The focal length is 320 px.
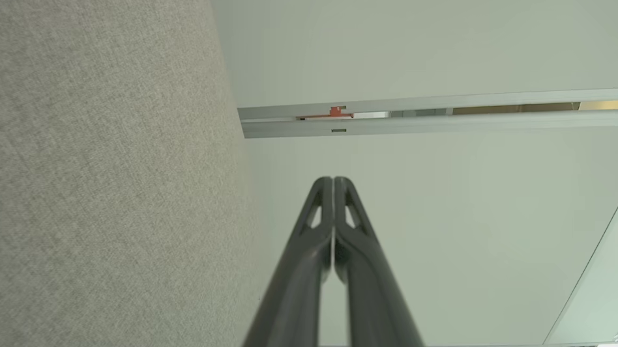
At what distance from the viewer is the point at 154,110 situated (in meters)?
0.225

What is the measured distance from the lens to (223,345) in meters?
0.318

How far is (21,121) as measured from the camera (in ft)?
0.452

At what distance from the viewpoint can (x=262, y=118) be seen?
75.5 cm

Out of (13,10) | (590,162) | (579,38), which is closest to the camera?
(13,10)

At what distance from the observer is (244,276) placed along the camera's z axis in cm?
38.5

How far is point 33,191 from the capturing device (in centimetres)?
14.3

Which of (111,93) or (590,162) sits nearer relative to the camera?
(111,93)

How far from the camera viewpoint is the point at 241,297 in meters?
0.371

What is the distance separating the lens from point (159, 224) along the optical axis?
22.5cm

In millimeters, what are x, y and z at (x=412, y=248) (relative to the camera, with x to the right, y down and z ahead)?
(300, 215, 905)

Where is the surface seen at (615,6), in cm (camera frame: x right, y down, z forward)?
(58.1, -31.9, 54.8)

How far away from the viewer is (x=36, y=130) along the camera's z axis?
14.4 centimetres

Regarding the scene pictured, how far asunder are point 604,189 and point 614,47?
0.361 m

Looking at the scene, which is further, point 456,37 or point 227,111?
point 456,37

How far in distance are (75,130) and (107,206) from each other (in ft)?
0.146

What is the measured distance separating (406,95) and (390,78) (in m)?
0.054

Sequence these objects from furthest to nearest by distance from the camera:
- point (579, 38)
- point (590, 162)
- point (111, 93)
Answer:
point (590, 162) → point (579, 38) → point (111, 93)

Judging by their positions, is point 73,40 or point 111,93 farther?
point 111,93

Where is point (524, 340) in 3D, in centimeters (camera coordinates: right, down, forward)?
(74.2, 57.9, 104.6)

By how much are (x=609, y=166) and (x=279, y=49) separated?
826mm

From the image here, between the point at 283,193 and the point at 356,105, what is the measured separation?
302 mm

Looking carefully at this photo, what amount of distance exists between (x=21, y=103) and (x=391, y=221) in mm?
821
